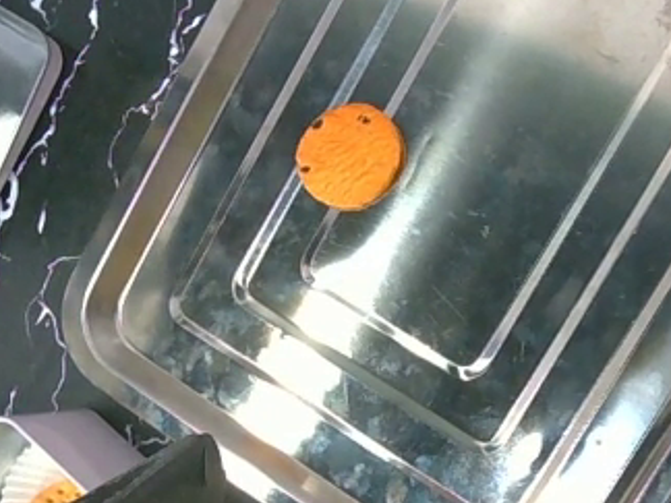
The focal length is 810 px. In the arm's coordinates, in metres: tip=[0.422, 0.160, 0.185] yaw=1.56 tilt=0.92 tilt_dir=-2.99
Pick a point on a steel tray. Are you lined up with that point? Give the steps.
Steel tray: at (607, 297)
Spot straight below the gripper: (534, 430)
Gap right in the image ≈ 0.028 m
Gap up in the image ≈ 0.051 m
Image right, in the arm's axes = (cos(yaw), sin(yaw)) = (cos(1.56), sin(1.56)) = (0.011, 1.000)
Image up, in the arm's axes = (-sin(yaw), cos(yaw)) = (-1.000, 0.011)
Move = gap right × image right + gap up × image up = 0.028 × (0.011, 1.000) + 0.051 × (-1.000, 0.011) = (-0.051, 0.029) m
Goal = tip + move = (0.422, 0.160) + (-0.051, 0.029) = (0.371, 0.189) m
Distance to move = √((-0.051)² + 0.029²) = 0.059 m
Lined up (within 0.02 m)? 0.059 ≥ 0.02, so no
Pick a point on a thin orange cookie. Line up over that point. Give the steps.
Thin orange cookie: at (348, 156)
Spot straight below the gripper: (534, 430)
Gap right in the image ≈ -0.072 m
Gap up in the image ≈ 0.109 m
Image right, in the arm's axes = (cos(yaw), sin(yaw)) = (cos(1.56), sin(1.56)) = (0.011, 1.000)
Image up, in the arm's axes = (-sin(yaw), cos(yaw)) = (-1.000, 0.011)
Move = gap right × image right + gap up × image up = -0.072 × (0.011, 1.000) + 0.109 × (-1.000, 0.011) = (-0.110, -0.071) m
Goal = tip + move = (0.422, 0.160) + (-0.110, -0.071) = (0.312, 0.089) m
Distance to move = √((-0.110)² + (-0.071)²) = 0.131 m
Lined up already (within 0.02 m)? 0.131 ≥ 0.02, so no
